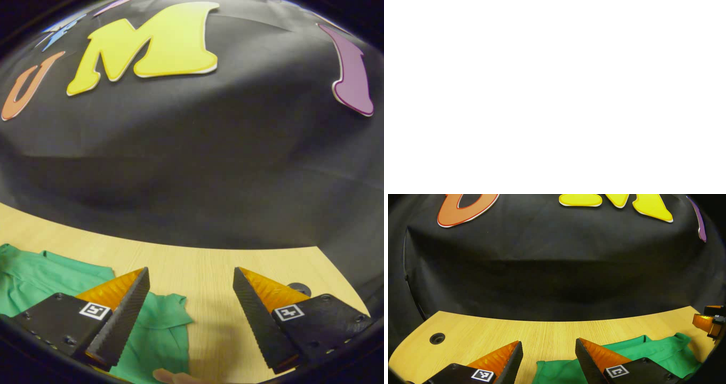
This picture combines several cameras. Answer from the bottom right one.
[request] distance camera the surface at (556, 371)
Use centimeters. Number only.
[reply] 15.0
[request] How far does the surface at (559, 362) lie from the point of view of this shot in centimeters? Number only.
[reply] 16.8
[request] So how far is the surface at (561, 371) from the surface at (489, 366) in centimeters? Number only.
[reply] 14.3
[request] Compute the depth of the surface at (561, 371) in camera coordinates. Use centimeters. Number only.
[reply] 15.0
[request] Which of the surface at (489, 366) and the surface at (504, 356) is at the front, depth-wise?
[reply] surface at (489, 366)
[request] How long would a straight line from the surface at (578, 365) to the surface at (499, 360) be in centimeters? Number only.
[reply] 14.7
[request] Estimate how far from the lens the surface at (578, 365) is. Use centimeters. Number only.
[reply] 15.7
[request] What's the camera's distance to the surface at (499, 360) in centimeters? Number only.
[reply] 7.3
